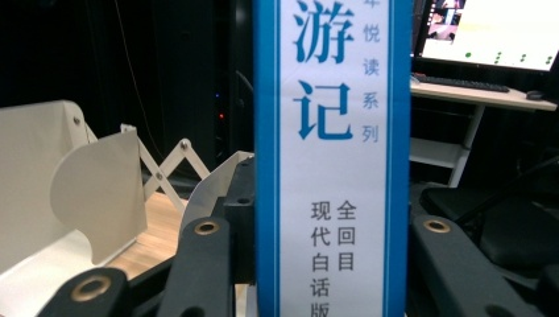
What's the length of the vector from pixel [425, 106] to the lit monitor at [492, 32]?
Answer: about 1.5 ft
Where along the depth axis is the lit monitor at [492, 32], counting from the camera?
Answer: about 4.7 ft
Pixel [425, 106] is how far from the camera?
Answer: about 5.5 ft
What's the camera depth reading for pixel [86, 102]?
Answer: about 4.3 ft
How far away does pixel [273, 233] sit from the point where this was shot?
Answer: about 0.2 ft
